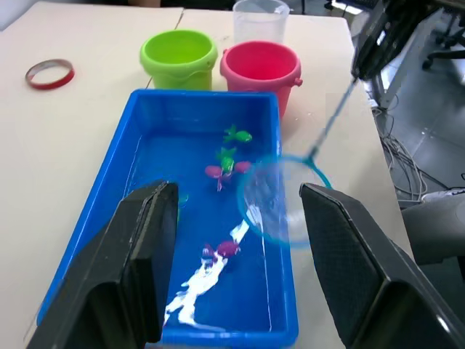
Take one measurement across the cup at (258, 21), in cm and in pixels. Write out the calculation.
True size ~ 9.4 cm
Opposite edges: (233, 21), (285, 21)
Size in pixels = 285 - 233 = 52 px
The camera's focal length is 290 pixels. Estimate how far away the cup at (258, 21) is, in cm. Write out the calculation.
Distance from the camera = focal length * true size / size in pixels = 290 * 9.4 / 52 = 52.4 cm
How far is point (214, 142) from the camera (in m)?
0.402
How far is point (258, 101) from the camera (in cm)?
37.7
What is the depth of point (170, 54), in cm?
46.2
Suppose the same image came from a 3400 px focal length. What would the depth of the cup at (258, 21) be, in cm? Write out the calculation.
Distance from the camera = focal length * true size / size in pixels = 3400 * 9.4 / 52 = 614.6 cm
